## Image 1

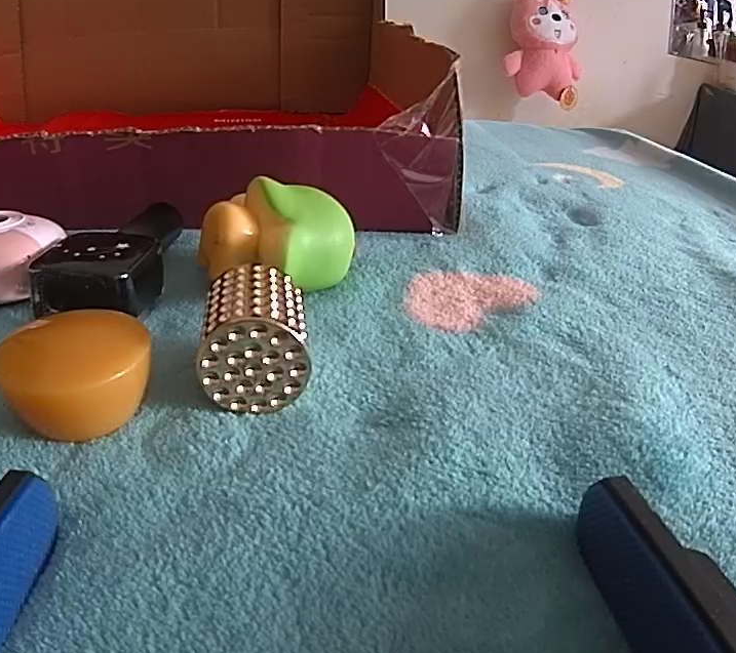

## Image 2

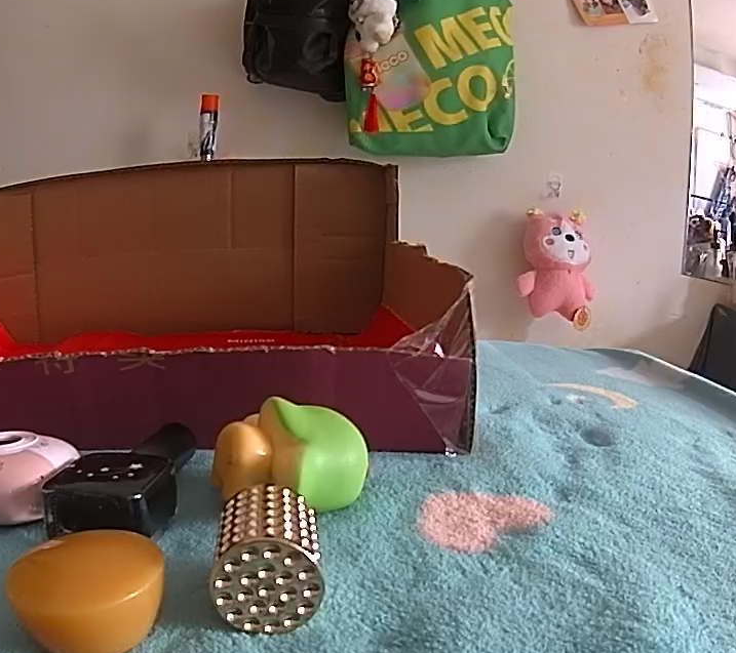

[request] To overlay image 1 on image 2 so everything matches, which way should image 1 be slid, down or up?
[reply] Down.
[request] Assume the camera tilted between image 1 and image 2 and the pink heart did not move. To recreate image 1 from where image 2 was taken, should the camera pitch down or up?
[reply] Down.
